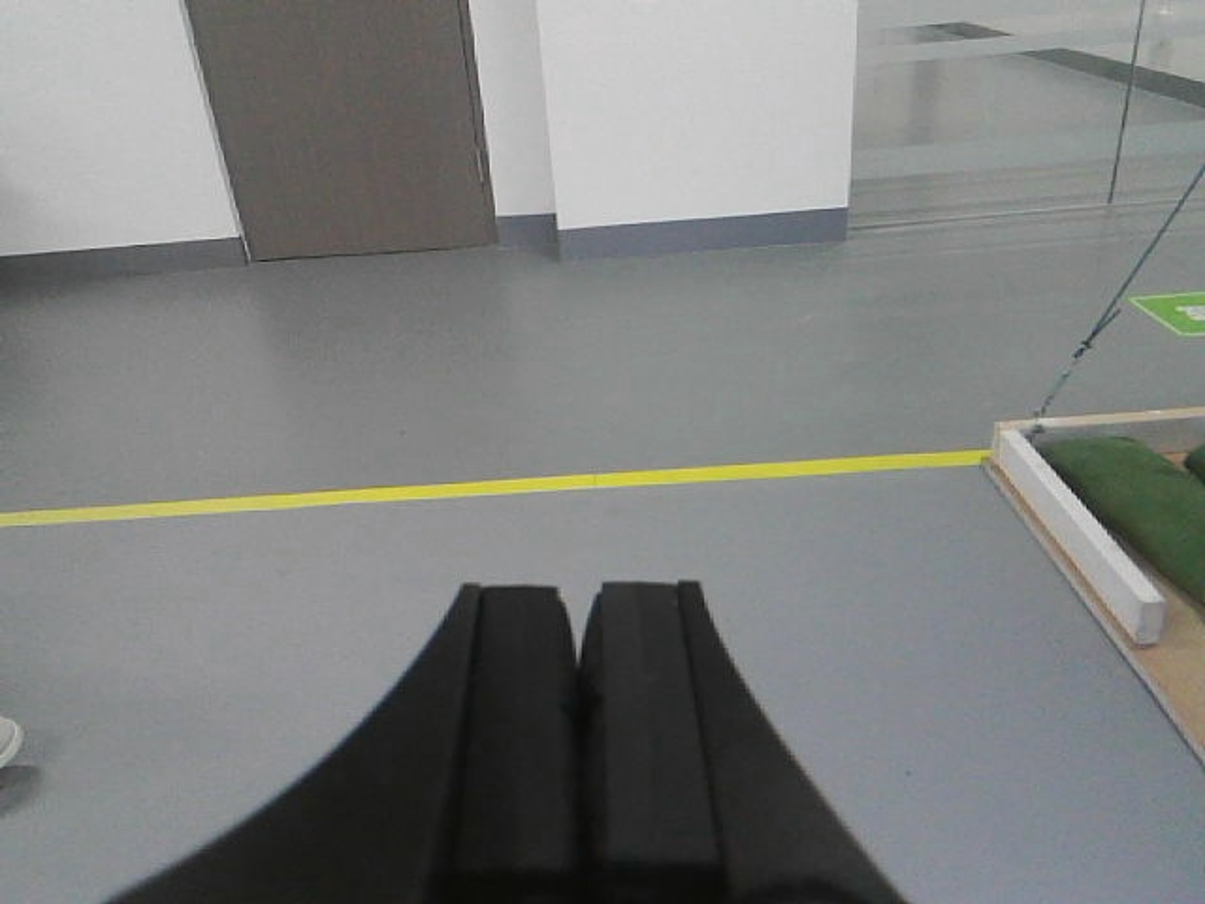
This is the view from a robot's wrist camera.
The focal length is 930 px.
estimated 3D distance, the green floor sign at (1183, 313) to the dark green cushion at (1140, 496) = 105.4 cm
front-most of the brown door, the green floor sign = the green floor sign
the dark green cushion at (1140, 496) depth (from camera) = 145.8 cm
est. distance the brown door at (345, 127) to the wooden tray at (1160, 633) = 270.0 cm
